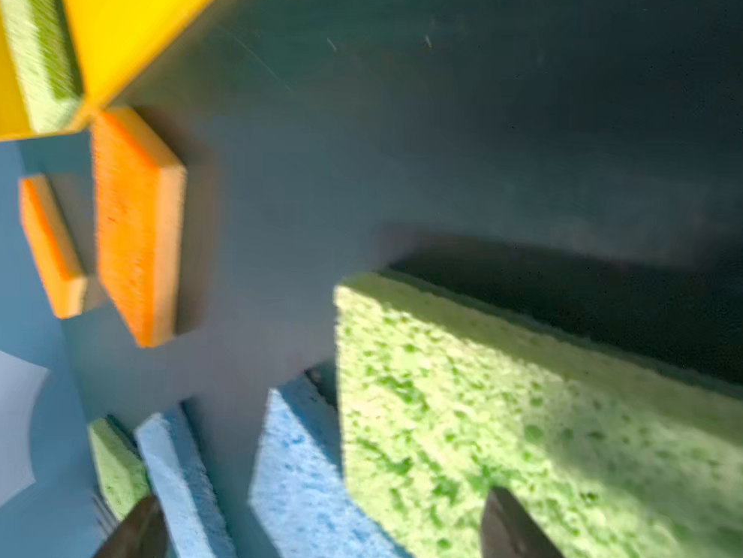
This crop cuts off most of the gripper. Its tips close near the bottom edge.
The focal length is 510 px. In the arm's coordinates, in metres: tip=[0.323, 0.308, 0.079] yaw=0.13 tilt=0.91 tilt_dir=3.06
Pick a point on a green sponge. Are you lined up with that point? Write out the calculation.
Green sponge: at (642, 479)
Spot straight below the gripper: (459, 416)
Offset right in the picture ≈ 0.038 m
Offset up in the picture ≈ 0.008 m (as if seen from straight overhead; perspective puts the point's pixel below the landing spot)
Picture right, in the arm's axes = (cos(yaw), sin(yaw)) = (cos(0.13), sin(0.13)) = (0.992, 0.130)
Picture up, in the arm's axes = (-sin(yaw), cos(yaw)) = (-0.130, 0.992)
Move = offset right × picture right + offset up × picture up = 0.038 × (0.992, 0.130) + 0.008 × (-0.130, 0.992) = (0.037, 0.013) m
Goal = tip + move = (0.323, 0.308) + (0.037, 0.013) = (0.360, 0.321) m
Length of the move = √(0.037² + 0.013²) = 0.039 m
Lined up (within 0.02 m)? 0.039 ≥ 0.02, so no
